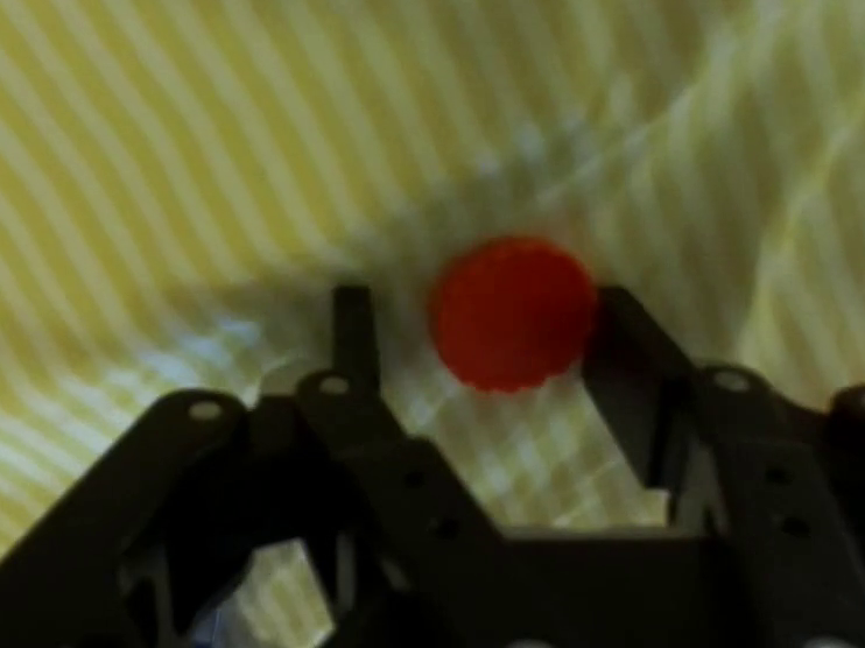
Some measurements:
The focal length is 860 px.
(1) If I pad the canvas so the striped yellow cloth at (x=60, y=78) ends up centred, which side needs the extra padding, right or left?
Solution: left
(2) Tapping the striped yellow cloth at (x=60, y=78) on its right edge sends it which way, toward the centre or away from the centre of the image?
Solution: away from the centre
